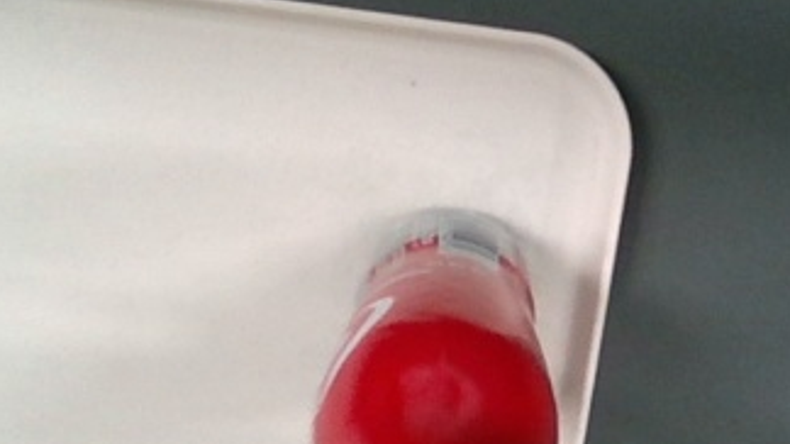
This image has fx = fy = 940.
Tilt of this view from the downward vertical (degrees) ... 11
